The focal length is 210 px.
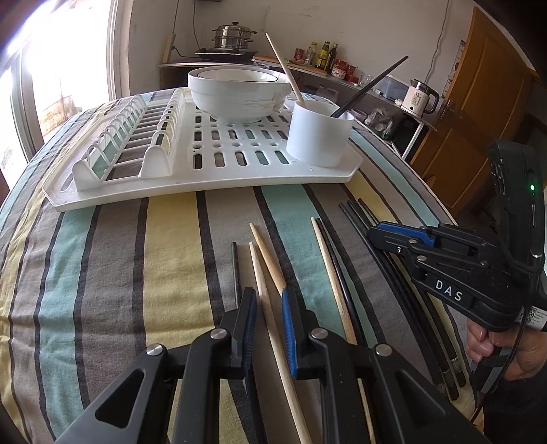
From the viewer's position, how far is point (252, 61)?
0.916 metres

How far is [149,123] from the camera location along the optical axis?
246 millimetres

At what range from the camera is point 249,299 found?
0.359ft

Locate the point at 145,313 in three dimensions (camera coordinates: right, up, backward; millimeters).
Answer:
(-78, -46, -108)

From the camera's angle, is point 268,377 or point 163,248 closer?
point 268,377

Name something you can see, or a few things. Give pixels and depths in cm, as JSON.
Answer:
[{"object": "wooden chopstick", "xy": [265, 290], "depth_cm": 13.4}, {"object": "cup", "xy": [319, 135], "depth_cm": 19.0}, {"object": "rack", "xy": [239, 174], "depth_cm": 18.8}]

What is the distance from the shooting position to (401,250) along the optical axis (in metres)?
0.143

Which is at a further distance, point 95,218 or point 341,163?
point 341,163

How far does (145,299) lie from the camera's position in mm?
114

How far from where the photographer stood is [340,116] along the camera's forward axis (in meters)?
0.208

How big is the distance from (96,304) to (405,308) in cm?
23.6

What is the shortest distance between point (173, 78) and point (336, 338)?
173.4cm

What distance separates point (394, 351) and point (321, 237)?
11.5 centimetres

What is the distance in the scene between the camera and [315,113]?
6.82 inches

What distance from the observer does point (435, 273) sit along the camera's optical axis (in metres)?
0.097

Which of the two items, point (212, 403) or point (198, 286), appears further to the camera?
point (198, 286)

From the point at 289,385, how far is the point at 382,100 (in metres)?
1.351

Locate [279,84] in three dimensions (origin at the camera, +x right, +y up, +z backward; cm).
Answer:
(1.0, 19.3, -21.0)
